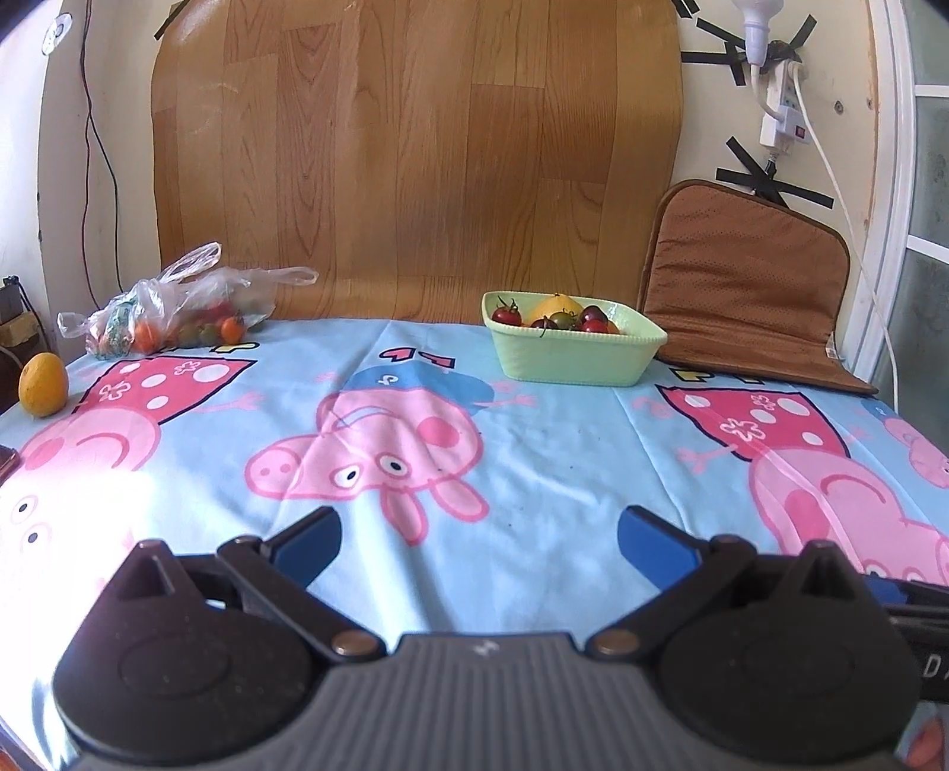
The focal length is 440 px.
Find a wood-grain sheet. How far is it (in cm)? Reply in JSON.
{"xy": [414, 159], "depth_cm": 48.5}
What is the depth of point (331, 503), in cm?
23.5
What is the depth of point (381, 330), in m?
0.503
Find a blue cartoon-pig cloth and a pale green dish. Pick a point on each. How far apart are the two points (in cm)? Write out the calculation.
Blue cartoon-pig cloth: pixel (534, 450), depth ≈ 29.8 cm
Pale green dish: pixel (572, 355), depth ≈ 37.6 cm
Difference in the image plane ≈ 8.5 cm
Depth difference = 37.6 - 29.8 = 7.8 cm
Distance = √(difference in the image plane² + depth difference²) = √(8.5² + 7.8²) = 11.5 cm
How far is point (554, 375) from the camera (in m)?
0.392
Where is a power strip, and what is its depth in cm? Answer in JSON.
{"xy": [782, 112], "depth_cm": 37.4}
